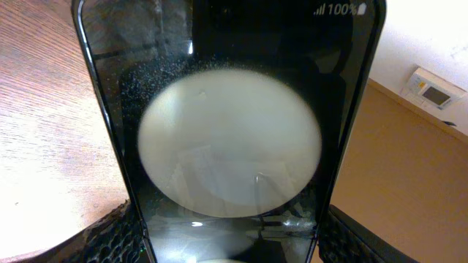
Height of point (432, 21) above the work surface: 8.0 cm
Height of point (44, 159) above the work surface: 0.0 cm
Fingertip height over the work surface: 18.1 cm
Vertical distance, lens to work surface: 20.3 cm
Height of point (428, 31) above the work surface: 8.3 cm
